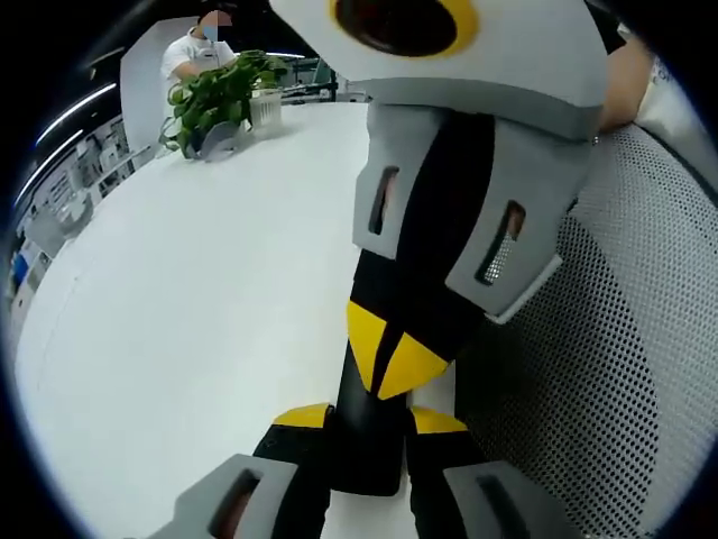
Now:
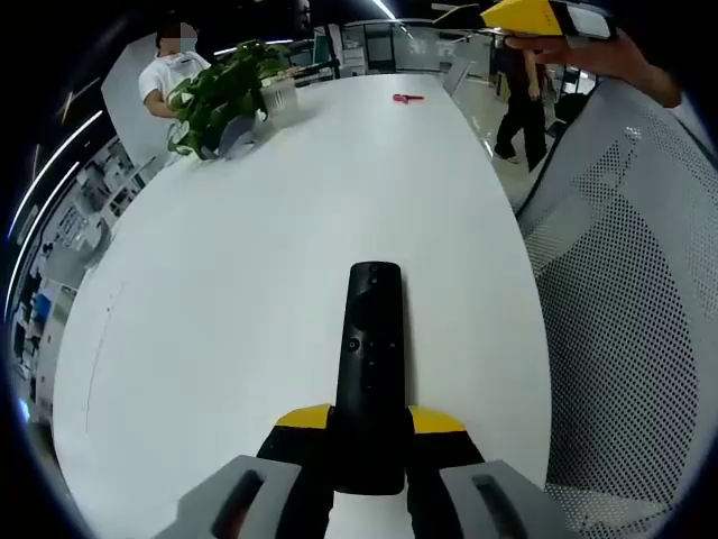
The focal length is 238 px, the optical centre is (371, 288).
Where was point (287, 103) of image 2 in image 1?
[272, 118]
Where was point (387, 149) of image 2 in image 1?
[343, 169]
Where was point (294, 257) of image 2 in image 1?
[229, 250]
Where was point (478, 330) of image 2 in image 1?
hidden
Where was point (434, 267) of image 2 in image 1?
[347, 270]
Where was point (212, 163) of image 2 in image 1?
[193, 163]
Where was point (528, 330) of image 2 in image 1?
hidden
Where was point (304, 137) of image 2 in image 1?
[276, 151]
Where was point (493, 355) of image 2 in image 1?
hidden
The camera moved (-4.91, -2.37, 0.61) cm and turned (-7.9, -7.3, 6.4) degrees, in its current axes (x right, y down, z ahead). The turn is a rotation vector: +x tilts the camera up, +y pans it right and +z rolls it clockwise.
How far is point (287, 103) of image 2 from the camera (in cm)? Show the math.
In image 1: (272, 118)
Lens distortion: too large to triangulate
Depth by eye ≈ 42.0 cm
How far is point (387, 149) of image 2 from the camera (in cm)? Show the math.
In image 1: (343, 169)
Lens distortion: too large to triangulate
Depth by eye ≈ 30.6 cm
